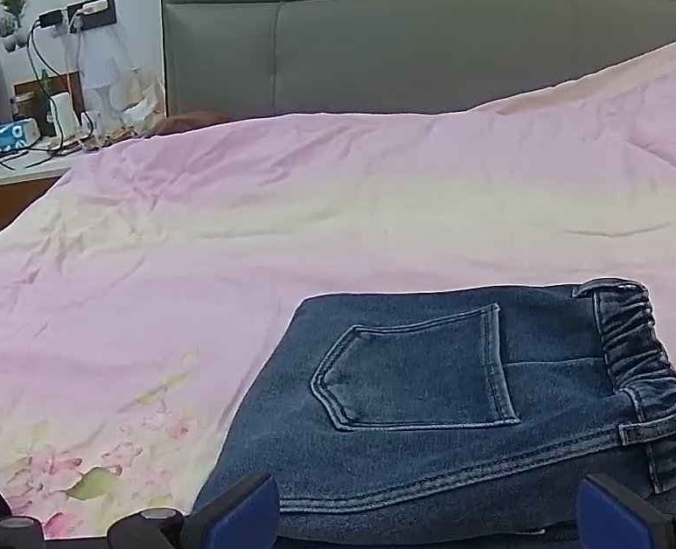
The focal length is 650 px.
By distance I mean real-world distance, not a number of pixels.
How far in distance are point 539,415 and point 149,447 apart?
31.0 cm

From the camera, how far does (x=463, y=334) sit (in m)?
0.504

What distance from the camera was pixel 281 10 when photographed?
4.781 feet

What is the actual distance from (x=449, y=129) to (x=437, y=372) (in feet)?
2.333

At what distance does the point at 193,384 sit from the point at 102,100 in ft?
4.876

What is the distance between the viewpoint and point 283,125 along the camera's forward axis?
1155 mm

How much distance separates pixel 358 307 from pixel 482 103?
2.871ft

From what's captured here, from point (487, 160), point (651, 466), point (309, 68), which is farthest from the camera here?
point (309, 68)

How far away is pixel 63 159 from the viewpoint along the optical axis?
1596 mm

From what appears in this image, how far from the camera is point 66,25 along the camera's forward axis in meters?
1.790

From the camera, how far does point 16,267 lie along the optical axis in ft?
2.773

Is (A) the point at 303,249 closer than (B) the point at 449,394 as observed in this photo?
No

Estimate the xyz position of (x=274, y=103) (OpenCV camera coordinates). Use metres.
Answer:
(-0.154, -0.395, 1.469)

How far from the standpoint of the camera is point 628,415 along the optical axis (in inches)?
14.08

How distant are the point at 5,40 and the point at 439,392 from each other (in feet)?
6.702

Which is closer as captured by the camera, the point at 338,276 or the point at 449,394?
the point at 449,394

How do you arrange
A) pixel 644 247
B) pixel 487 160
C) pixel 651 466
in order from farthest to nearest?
1. pixel 487 160
2. pixel 644 247
3. pixel 651 466

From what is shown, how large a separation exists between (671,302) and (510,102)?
722 millimetres

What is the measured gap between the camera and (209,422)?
1.732 feet

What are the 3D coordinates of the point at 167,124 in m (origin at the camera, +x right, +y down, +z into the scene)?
(-0.424, -0.368, 1.532)

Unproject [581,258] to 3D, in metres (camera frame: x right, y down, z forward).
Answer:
(0.275, -0.021, 0.700)

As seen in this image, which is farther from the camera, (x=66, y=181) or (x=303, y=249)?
(x=66, y=181)

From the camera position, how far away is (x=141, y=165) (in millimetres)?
1088
